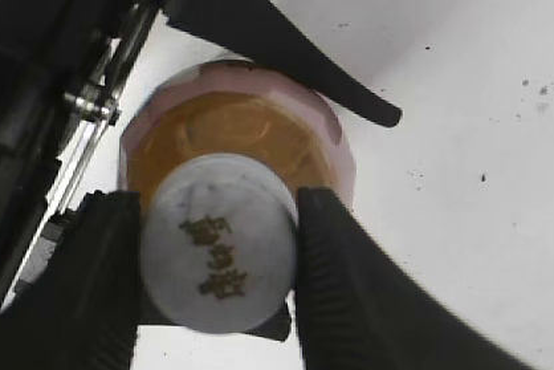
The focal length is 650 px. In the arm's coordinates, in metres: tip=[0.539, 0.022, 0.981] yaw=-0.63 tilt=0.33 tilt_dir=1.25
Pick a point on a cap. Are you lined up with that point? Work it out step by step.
Cap: pixel (220, 244)
Where the gripper would land: (220, 239)
Gap right in the picture ≈ 0.000 m
Gap up in the picture ≈ 0.003 m
Picture right, in the arm's axes = (cos(yaw), sin(yaw)) = (cos(-0.63), sin(-0.63)) = (0.808, -0.589)
Picture up, in the arm's axes = (-sin(yaw), cos(yaw)) = (0.589, 0.808)
Move = gap right · picture right + gap up · picture up = 0.000 · (0.808, -0.589) + 0.003 · (0.589, 0.808) = (0.002, 0.002) m
Target = tip + move = (0.539, 0.022) + (0.002, 0.002) = (0.541, 0.024) m
Distance to move = √(0.002² + 0.002²) = 0.003 m
Lined up (within 0.02 m)? 0.003 < 0.02, so yes
